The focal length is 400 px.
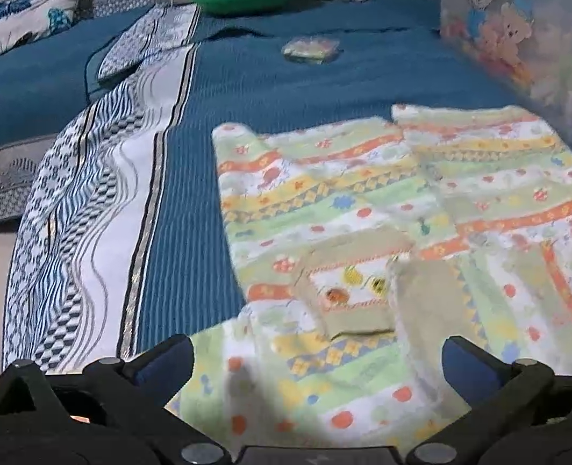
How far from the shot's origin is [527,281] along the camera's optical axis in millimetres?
197

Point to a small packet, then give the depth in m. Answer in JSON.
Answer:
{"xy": [312, 50], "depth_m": 0.484}

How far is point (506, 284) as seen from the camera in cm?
19.4

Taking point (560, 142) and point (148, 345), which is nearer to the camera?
point (148, 345)

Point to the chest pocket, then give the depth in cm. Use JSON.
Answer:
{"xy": [349, 289], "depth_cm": 21.7}

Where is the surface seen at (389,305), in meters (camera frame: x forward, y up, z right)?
(0.201, -0.038, 0.054)

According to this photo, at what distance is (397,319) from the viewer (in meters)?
0.19

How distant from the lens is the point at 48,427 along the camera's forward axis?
0.06 metres

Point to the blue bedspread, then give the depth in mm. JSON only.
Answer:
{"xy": [295, 90], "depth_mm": 404}

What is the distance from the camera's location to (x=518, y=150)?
30.8 centimetres

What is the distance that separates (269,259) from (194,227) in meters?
0.07

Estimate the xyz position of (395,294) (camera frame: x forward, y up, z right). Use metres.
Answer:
(0.200, -0.032, 0.056)

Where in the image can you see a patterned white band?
(102,208)

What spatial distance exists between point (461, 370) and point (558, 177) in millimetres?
269

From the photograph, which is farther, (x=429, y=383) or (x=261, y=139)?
(x=261, y=139)

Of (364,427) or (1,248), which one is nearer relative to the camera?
(364,427)

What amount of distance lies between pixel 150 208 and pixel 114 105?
0.585ft

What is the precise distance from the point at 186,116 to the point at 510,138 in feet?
1.02

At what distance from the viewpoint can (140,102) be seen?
1.319ft

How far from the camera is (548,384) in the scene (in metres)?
0.07

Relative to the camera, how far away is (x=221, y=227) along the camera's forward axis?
267 mm
